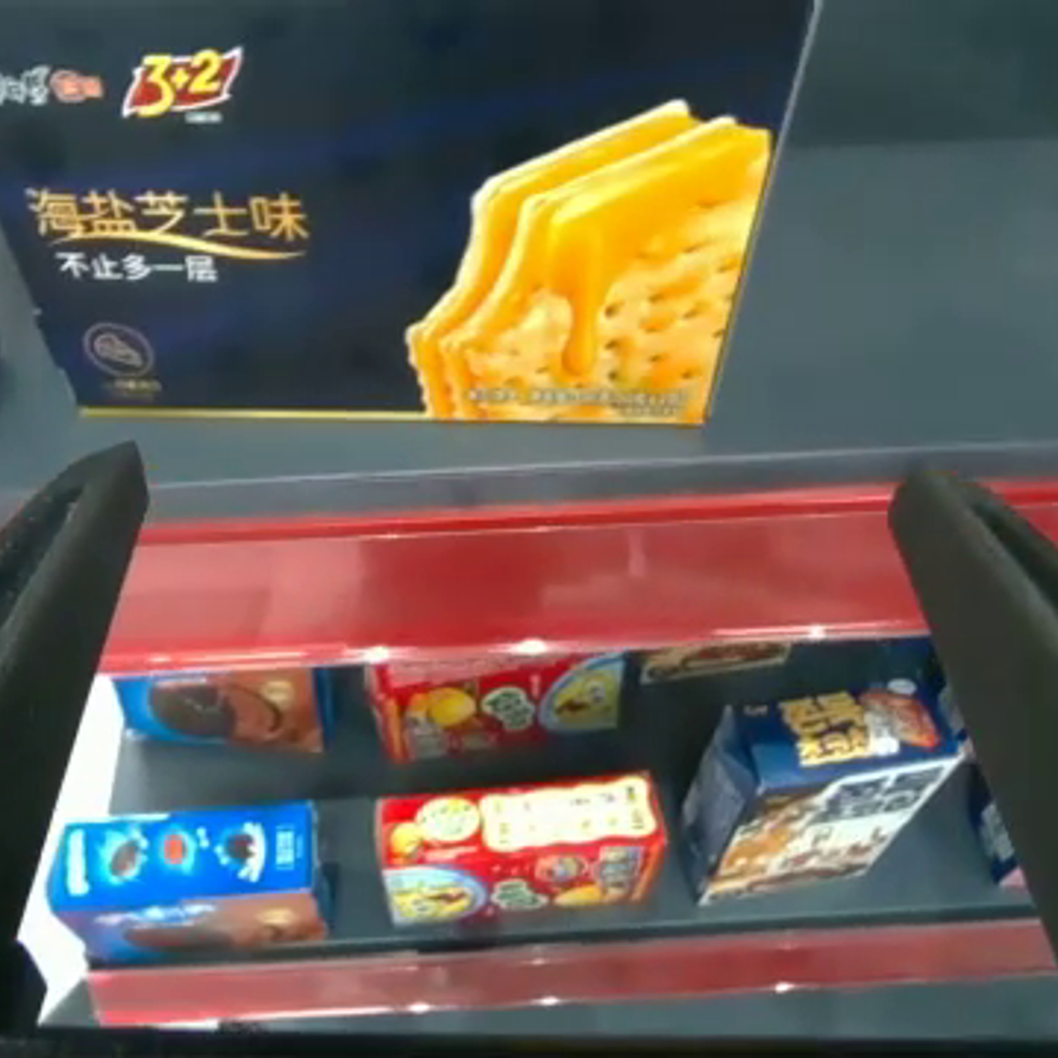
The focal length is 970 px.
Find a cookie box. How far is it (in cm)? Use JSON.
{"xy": [260, 706], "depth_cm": 57.6}
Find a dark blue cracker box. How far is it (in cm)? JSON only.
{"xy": [195, 880], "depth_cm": 47.3}
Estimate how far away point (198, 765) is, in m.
0.597
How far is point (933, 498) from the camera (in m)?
0.117
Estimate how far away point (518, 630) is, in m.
0.238
